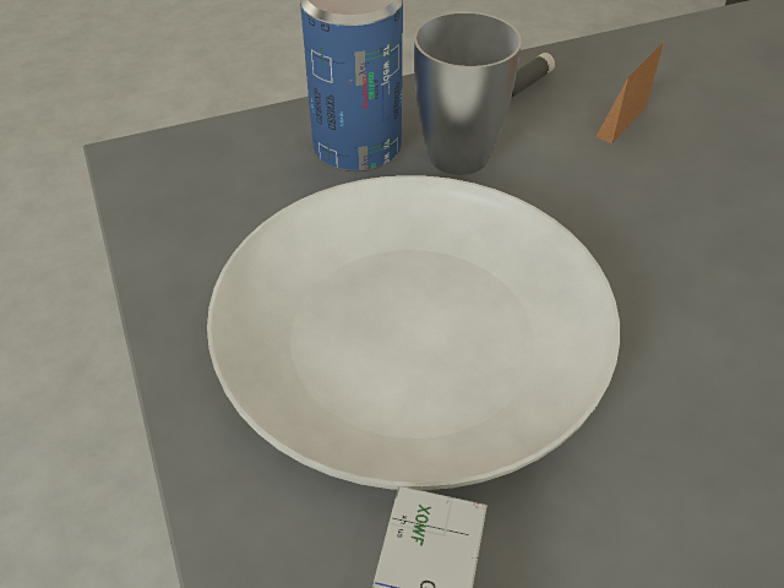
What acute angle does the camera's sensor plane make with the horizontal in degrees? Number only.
43
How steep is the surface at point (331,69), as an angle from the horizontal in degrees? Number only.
90
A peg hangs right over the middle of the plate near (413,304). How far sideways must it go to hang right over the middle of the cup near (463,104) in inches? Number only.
7
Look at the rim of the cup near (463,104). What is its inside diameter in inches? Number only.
3
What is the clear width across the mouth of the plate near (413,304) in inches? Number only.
9
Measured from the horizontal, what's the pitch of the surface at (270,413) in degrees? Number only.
27
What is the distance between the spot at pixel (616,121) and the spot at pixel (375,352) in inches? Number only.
11
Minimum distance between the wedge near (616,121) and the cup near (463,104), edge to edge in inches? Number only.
3
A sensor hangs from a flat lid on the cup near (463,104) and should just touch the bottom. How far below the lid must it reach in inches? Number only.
4
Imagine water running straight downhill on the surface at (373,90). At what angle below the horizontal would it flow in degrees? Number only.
90
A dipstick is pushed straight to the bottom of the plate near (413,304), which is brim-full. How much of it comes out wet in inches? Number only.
1
